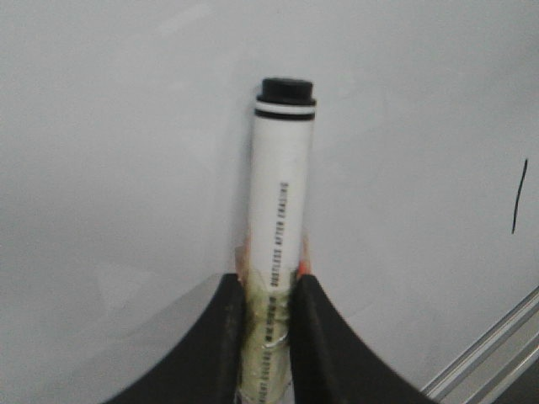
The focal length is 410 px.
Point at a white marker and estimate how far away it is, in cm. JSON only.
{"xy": [285, 103], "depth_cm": 9.9}
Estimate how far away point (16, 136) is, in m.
0.09
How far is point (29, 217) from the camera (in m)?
0.09
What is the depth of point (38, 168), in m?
0.09
